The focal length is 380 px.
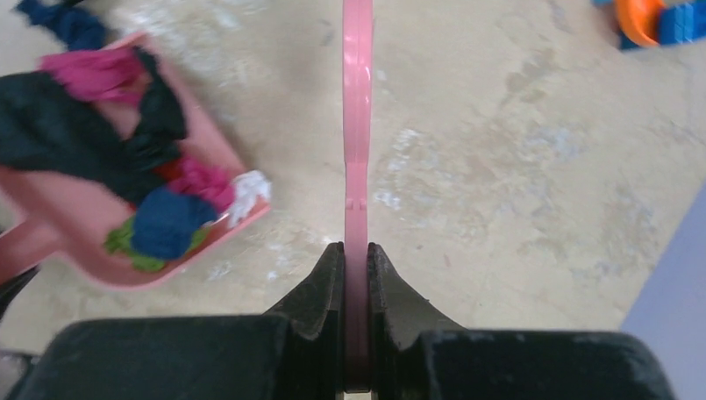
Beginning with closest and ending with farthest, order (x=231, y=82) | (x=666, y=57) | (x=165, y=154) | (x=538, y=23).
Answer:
(x=165, y=154) < (x=231, y=82) < (x=538, y=23) < (x=666, y=57)

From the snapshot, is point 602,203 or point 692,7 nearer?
point 692,7

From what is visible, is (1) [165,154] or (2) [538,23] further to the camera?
(2) [538,23]

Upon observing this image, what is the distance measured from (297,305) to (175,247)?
18.8 cm

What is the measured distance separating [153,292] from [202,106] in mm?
164

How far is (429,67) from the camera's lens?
0.331 metres

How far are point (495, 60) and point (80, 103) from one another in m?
0.319

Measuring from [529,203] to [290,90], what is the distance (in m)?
0.264

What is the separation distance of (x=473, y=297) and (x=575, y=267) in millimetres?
132

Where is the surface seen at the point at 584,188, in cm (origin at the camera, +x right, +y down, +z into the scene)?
(25.0, -1.3, 40.4)

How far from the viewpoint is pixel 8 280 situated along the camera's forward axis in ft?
0.753

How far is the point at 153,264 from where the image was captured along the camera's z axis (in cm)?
27.3

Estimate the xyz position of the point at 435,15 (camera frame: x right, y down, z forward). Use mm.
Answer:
(70, -156, 321)

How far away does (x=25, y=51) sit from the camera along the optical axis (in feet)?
0.865

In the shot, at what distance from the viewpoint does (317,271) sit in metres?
0.113

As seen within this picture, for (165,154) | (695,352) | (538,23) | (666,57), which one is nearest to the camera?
(165,154)

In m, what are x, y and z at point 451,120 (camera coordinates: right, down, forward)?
(0.090, -0.073, 0.348)

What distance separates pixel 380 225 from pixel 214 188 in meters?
0.158

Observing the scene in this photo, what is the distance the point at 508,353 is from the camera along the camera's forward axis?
32 mm

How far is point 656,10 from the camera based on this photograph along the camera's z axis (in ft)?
1.076

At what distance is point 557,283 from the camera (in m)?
0.431

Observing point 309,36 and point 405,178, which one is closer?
point 309,36

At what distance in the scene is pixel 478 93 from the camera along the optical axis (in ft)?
1.141
